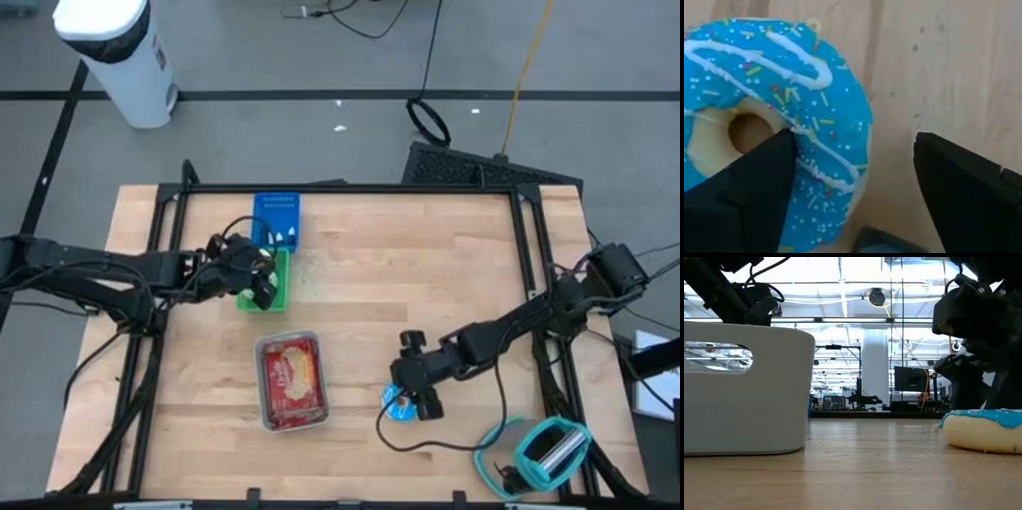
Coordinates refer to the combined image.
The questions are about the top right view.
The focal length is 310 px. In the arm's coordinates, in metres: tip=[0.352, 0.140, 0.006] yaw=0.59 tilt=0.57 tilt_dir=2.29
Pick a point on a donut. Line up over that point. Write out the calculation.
Donut: at (751, 132)
Where the gripper would land: (852, 142)
Offset right in the image ~ -0.038 m
Offset up in the image ~ 0.004 m
Image right, in the arm's axes = (cos(yaw), sin(yaw)) = (cos(0.59), sin(0.59)) = (0.831, 0.556)
Image up, in the arm's axes = (-sin(yaw), cos(yaw)) = (-0.556, 0.831)
Move = offset right * image right + offset up * image up = -0.038 * (0.831, 0.556) + 0.004 * (-0.556, 0.831) = (-0.034, -0.018) m
New position = tip + move = (0.352, 0.140) + (-0.034, -0.018) = (0.318, 0.122) m
Length of the move = sqrt((-0.034)**2 + (-0.018)**2) = 0.038 m
Lined up before the move (within 0.02 m)? 0.038 >= 0.02, so no
